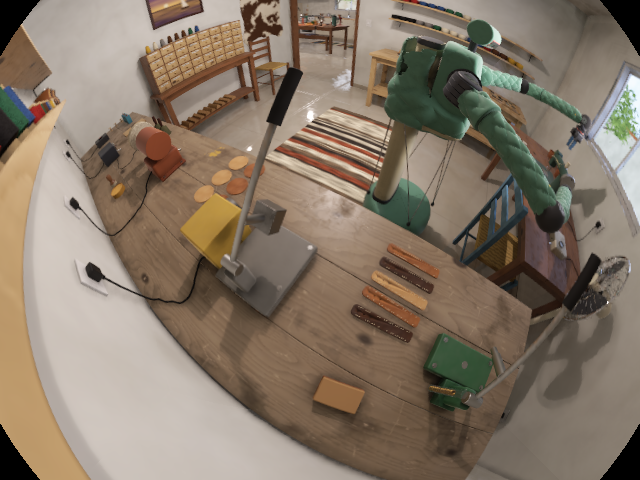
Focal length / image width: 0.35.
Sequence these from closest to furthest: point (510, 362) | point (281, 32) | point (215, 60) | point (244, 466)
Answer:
point (244, 466)
point (510, 362)
point (215, 60)
point (281, 32)

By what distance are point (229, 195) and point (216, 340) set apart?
462mm

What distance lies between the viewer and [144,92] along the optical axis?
1532mm

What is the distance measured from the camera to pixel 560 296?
63.1 centimetres

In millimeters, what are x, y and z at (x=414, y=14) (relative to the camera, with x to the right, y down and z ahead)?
(1188, -2835, 1564)

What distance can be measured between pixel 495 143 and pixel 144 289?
122.5 centimetres

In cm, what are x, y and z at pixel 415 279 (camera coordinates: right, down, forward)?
(25.6, 10.6, 55.2)

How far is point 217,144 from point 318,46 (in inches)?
256.11

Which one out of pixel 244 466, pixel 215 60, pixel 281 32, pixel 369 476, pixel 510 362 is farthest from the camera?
pixel 281 32

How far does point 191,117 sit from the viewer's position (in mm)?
2251

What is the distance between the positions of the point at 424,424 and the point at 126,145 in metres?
1.923

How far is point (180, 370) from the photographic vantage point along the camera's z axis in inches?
13.71

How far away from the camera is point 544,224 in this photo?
44.3 centimetres

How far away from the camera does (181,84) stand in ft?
5.391

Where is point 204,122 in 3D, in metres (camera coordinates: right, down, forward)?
(-1.626, -1.655, 2.534)

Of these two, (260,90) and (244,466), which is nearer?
(244,466)

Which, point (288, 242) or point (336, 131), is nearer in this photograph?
point (288, 242)

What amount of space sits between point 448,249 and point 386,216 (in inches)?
25.11

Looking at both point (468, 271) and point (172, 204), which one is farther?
point (172, 204)

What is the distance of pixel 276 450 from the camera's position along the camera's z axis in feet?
0.922

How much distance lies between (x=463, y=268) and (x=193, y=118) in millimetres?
2995

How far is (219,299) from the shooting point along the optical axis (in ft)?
1.734

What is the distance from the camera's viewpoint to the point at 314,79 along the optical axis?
316.8cm
